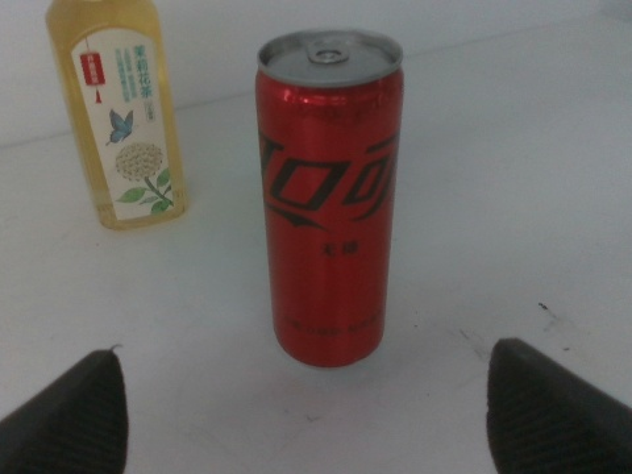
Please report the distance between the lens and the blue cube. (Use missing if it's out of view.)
missing
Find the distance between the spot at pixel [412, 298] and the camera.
13.0 inches
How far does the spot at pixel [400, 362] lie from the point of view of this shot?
11.5 inches
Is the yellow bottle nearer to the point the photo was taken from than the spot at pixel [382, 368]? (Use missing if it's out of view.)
no
